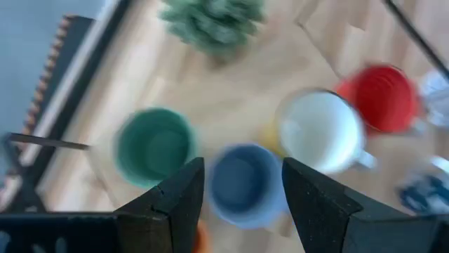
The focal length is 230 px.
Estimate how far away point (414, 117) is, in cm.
26.8
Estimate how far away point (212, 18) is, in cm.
30.7
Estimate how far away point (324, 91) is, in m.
0.245
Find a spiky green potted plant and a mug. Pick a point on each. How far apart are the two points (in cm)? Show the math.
Spiky green potted plant: at (212, 24), depth ~ 30.7 cm
Mug: at (156, 141), depth ~ 32.8 cm
Difference across the image ~ 17.9 cm
Depth difference = 32.8 - 30.7 = 2.1 cm
Distance = sqrt(difference across the image**2 + depth difference**2) = sqrt(17.9**2 + 2.1**2) = 18.0 cm
